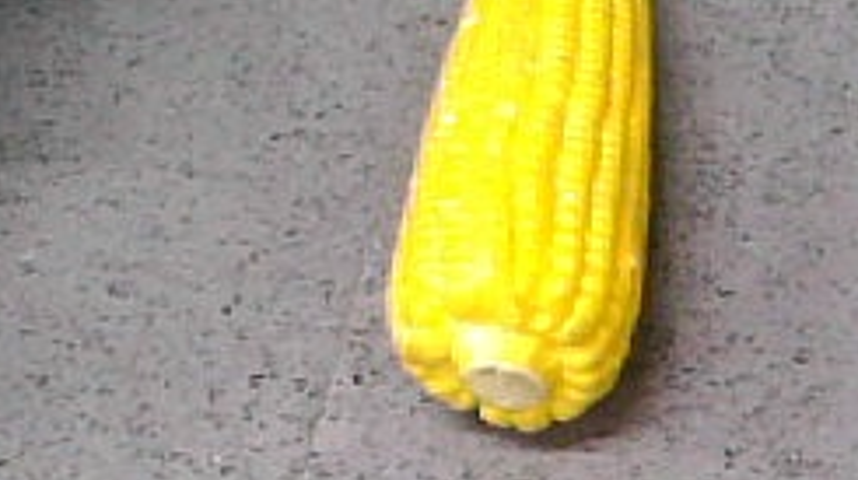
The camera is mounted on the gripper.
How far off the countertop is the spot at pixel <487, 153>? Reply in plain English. Its height is 1.8 inches.
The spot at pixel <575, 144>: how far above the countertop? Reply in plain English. Its height is 1.7 inches.
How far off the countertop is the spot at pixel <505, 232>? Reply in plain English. Its height is 1.8 inches.
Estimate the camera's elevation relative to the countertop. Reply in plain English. The camera is at 11.4 inches.
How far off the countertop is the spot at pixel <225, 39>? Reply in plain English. It's 0.0 inches up.
